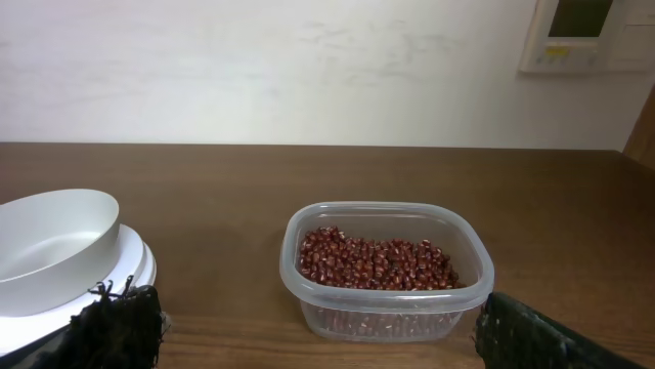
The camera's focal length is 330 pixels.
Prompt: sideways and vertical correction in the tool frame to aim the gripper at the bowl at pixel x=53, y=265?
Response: 18.6 centimeters to the left; 7.4 centimeters down.

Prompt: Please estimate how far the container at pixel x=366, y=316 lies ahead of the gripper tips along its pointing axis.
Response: ~10.7 centimeters.

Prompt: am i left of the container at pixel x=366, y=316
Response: Yes.

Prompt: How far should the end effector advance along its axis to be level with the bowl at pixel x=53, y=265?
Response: ~10.9 centimeters.

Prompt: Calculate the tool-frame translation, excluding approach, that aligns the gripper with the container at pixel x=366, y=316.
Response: 3.0 centimeters to the right; 11.6 centimeters down.

